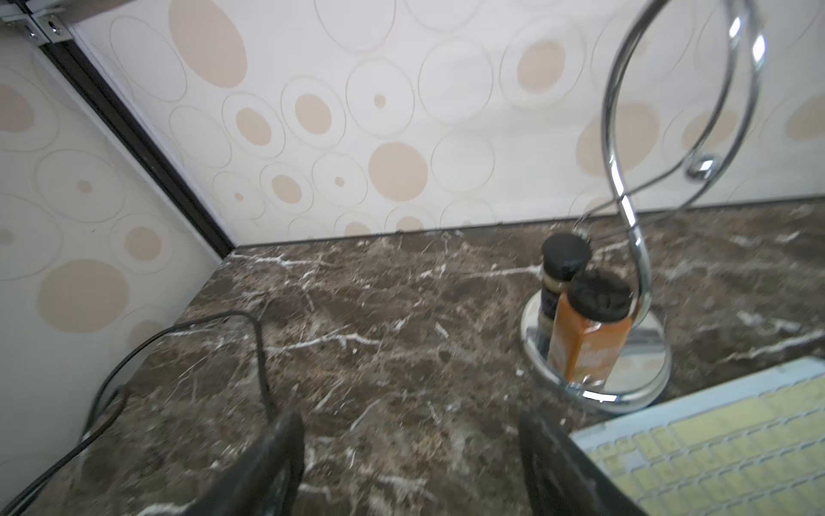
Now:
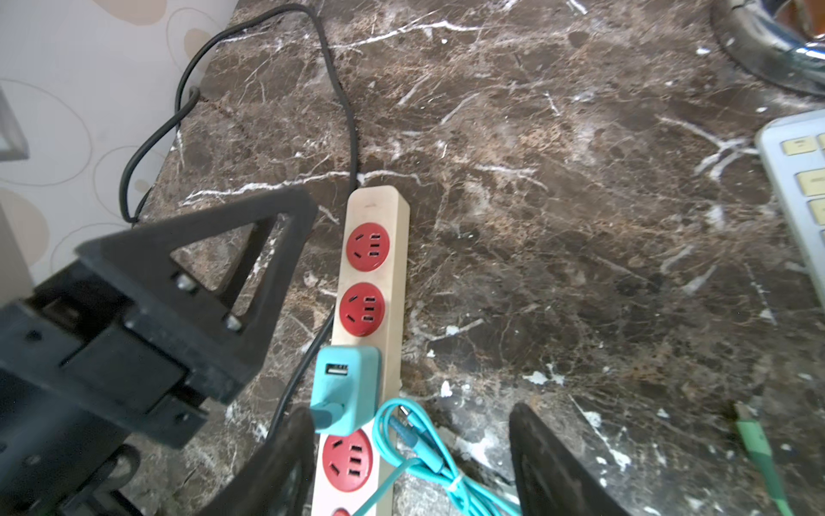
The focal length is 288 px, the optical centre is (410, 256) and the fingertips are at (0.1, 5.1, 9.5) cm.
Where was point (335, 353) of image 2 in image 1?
out of view
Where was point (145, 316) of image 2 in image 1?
out of view
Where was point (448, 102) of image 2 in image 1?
[356, 407]
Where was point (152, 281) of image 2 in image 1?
out of view
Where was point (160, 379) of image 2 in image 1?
out of view
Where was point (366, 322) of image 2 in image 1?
out of view
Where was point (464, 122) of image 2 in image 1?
[369, 429]
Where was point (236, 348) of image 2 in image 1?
out of view
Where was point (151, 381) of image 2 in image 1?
out of view
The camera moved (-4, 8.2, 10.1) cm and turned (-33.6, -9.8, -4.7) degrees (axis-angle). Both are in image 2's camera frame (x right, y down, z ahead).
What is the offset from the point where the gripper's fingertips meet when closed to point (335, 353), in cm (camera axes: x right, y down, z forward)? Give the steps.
In image 1: out of view, so can't triangulate
Depth by eye ≈ 15.5 cm
Right of the camera ≈ -4.1 cm
Down from the camera ≈ 4.8 cm
Offset = (right, down, depth) - fingertips = (-4.1, 4.8, 15.5) - (0.1, 5.1, 9.5) = (-4.2, -0.3, 6.0) cm
Would closing now pinch that exact spot? no
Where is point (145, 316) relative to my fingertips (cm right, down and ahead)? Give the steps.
In image 1: out of view, so can't triangulate
Depth by eye ≈ 9.3 cm
Right of the camera = (x - centre x) · depth / focal length = (145 - 410) · 9.3 / 288 = -8.6 cm
Down from the camera = (y - centre y) · depth / focal length = (316 - 256) · 9.3 / 288 = 1.9 cm
Offset = (right, down, depth) - fingertips = (-8.6, 1.9, 9.3) - (0.1, 5.1, 9.5) = (-8.7, -3.2, -0.2) cm
Would closing now pinch that exact spot? no
